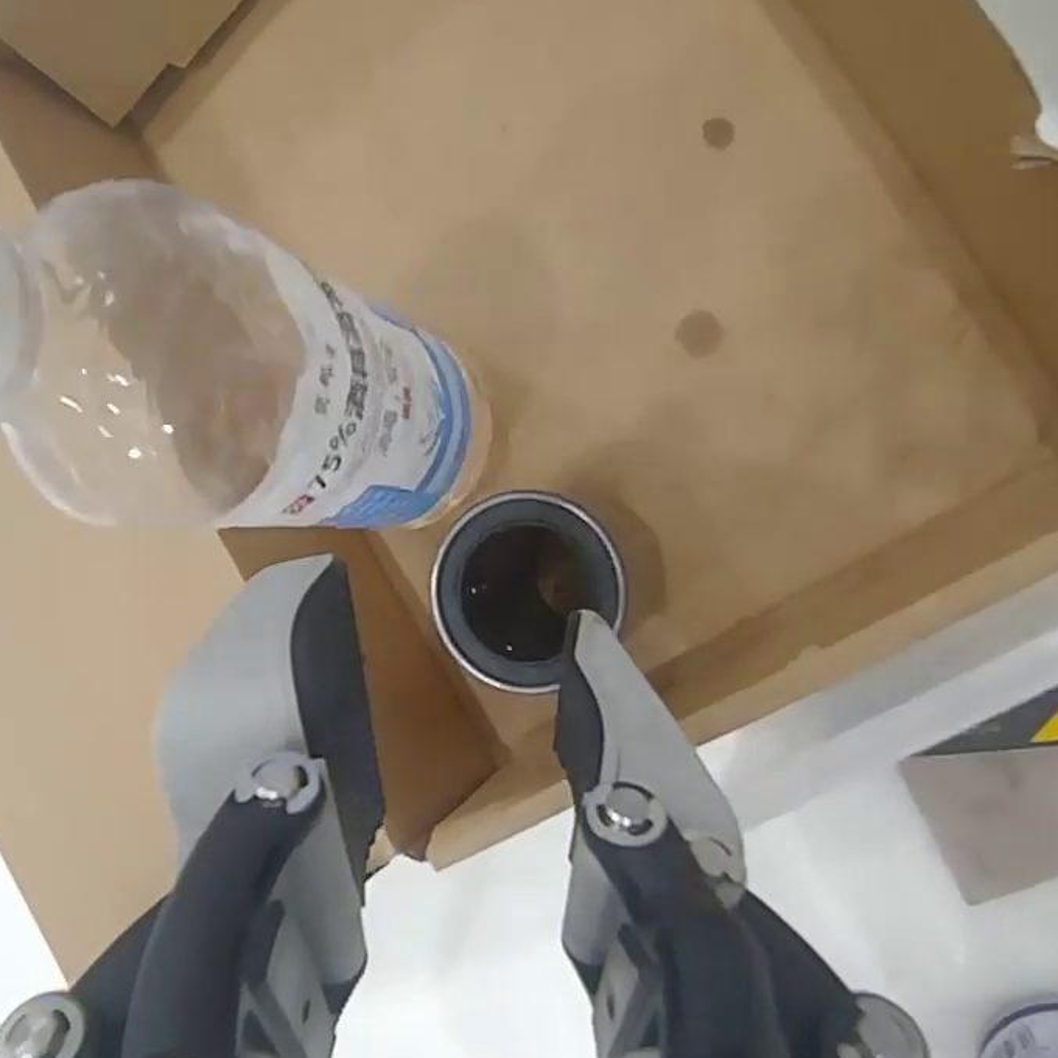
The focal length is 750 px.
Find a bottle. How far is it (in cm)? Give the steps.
Position in the image: (161, 367)
Opposite edges: (130, 524), (140, 181)
Size in the image = sqrt((140 - 130)**2 + (524 - 181)**2) = 343 px
True size ~ 6.3 cm
Depth = focal length * true size / size in the image = 750 * 6.3 / 343 = 13.8 cm
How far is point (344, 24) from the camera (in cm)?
25.1
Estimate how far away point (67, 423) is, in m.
0.132
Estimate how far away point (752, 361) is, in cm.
22.0
